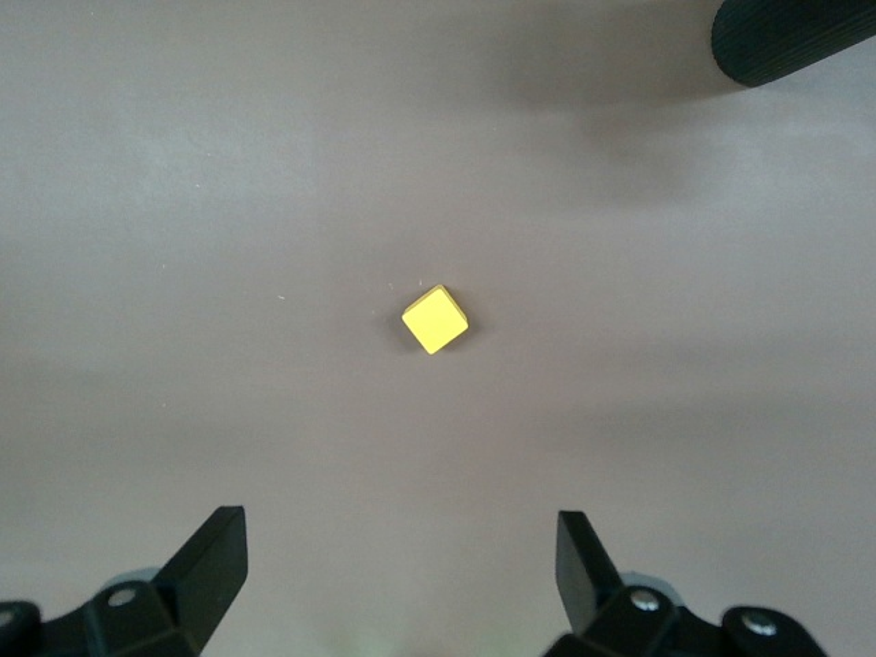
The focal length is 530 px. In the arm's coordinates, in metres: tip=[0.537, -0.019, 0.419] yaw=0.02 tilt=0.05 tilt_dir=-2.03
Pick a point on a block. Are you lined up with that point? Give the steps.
Block: at (433, 318)
Spot straight below the gripper: (435, 330)
Error right in the image: about -0.002 m
Error up in the image: about 0.012 m
Image right, in the arm's axes = (cos(yaw), sin(yaw)) = (cos(0.02), sin(0.02)) = (1.000, 0.020)
Image up, in the arm's axes = (-sin(yaw), cos(yaw)) = (-0.020, 1.000)
Move = error right * image right + error up * image up = -0.002 * (1.000, 0.020) + 0.012 * (-0.020, 1.000) = (-0.002, 0.012) m
Goal = tip + move = (0.537, -0.019) + (-0.002, 0.012) = (0.535, -0.007) m
Distance to move = sqrt((-0.002)^2 + 0.012^2) = 0.012 m
Lined up (within 0.02 m)? 0.012 < 0.02, so yes
